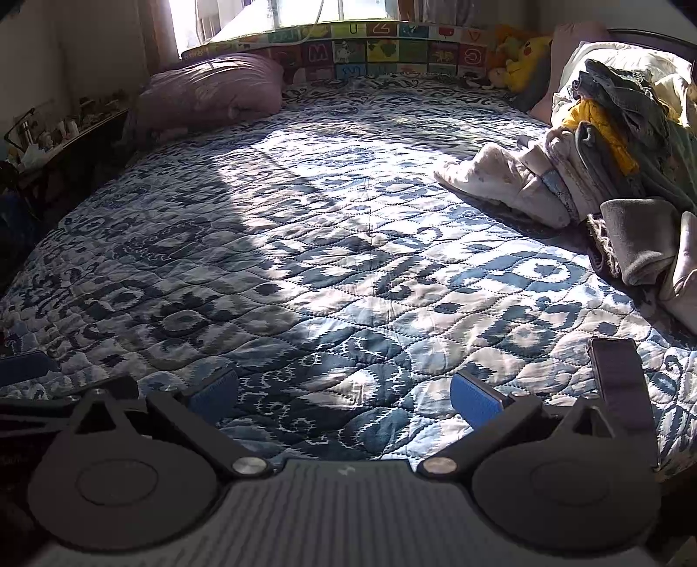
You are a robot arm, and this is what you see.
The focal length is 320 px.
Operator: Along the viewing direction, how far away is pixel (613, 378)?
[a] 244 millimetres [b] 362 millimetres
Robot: a
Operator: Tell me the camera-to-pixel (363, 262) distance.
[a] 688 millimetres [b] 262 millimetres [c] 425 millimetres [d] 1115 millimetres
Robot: c
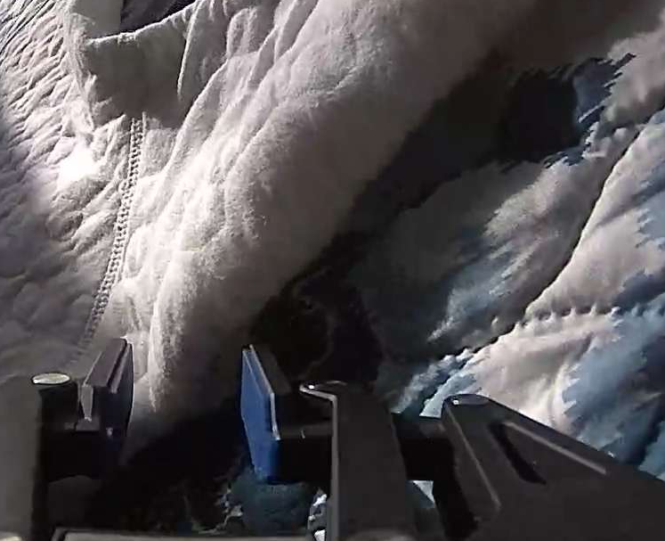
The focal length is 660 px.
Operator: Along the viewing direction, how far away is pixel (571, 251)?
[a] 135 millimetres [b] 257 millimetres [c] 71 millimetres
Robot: a
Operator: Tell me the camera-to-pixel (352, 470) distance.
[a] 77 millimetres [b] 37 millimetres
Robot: a
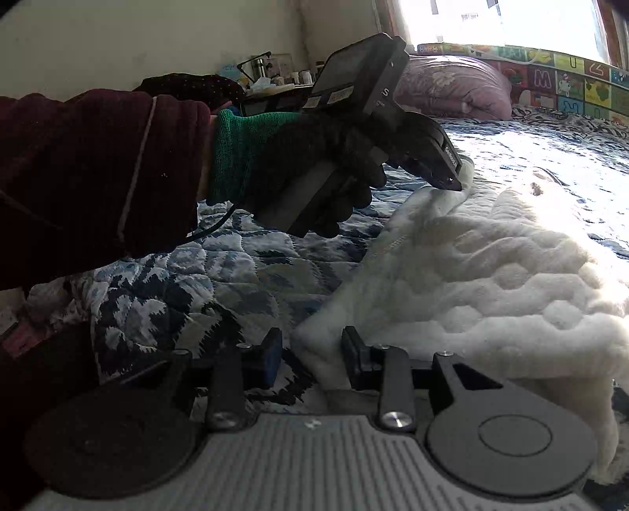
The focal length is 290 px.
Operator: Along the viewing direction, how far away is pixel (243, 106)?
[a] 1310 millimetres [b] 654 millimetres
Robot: a
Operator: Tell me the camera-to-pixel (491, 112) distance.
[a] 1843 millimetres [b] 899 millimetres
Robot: b
